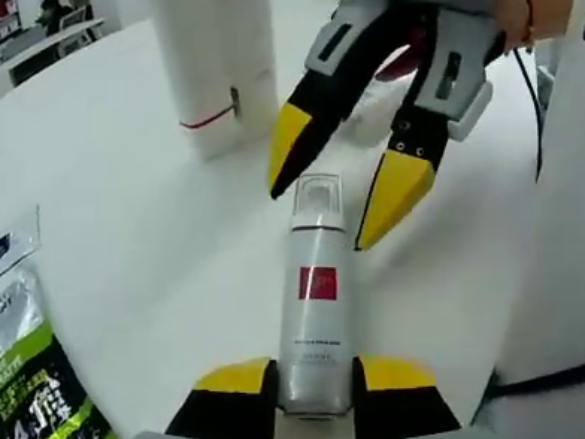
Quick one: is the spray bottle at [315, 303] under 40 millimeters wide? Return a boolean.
true
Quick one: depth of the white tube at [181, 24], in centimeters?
15.4
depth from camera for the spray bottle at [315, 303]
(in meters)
0.114
